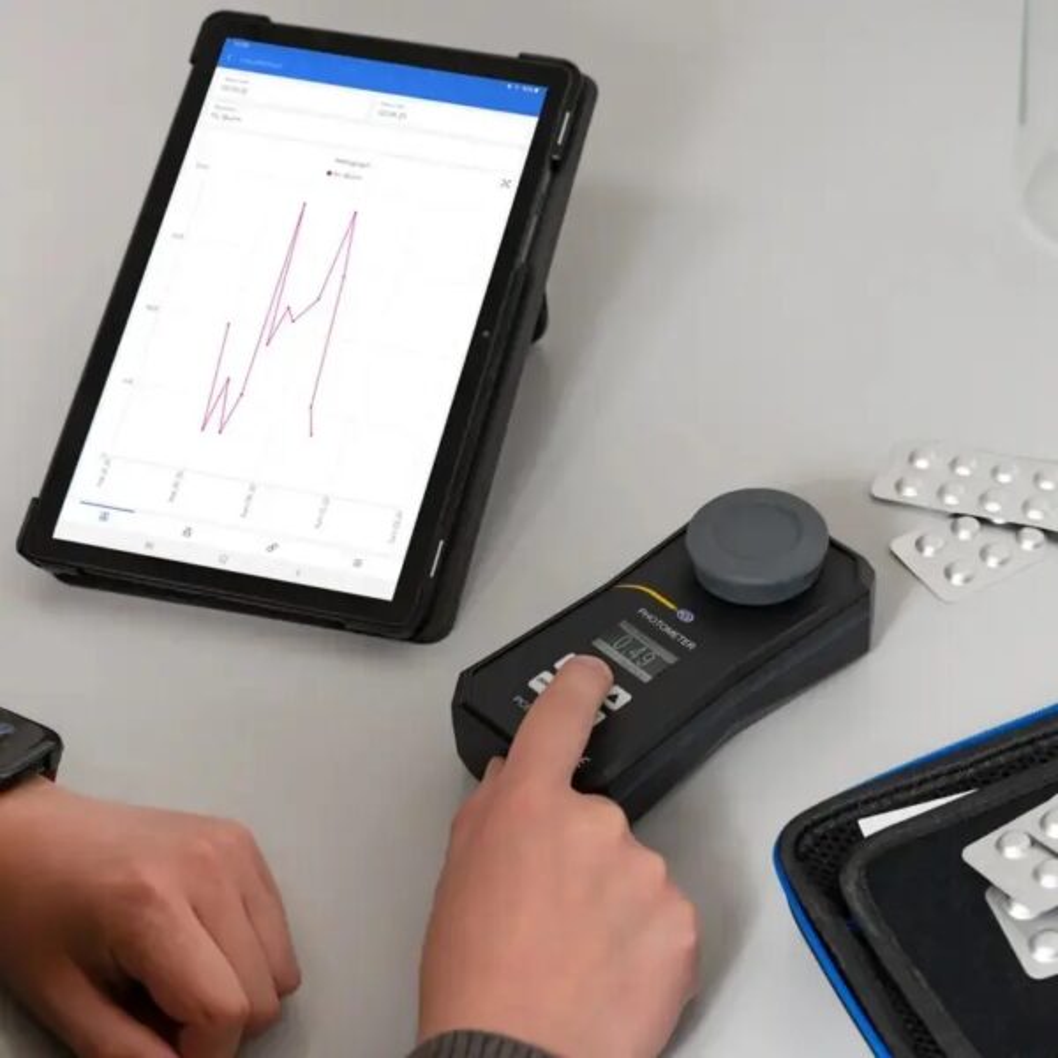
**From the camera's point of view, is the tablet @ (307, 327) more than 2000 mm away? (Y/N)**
N

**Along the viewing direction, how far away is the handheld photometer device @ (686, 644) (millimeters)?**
846 mm

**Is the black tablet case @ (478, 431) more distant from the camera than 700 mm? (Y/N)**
Y

